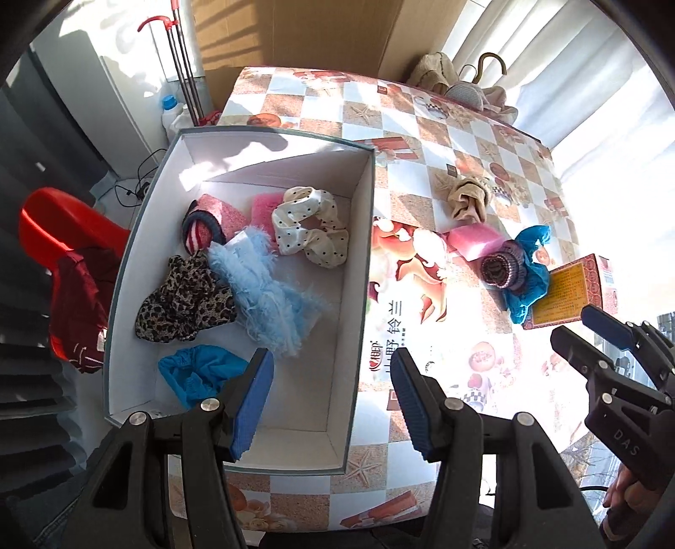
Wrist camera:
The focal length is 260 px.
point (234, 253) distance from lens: 23.3 centimetres
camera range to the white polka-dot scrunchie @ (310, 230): 26.1 centimetres
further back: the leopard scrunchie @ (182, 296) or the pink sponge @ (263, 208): the pink sponge
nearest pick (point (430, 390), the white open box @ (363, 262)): point (430, 390)
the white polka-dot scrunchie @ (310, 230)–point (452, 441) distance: 23.3 centimetres
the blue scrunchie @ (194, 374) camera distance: 19.8 centimetres
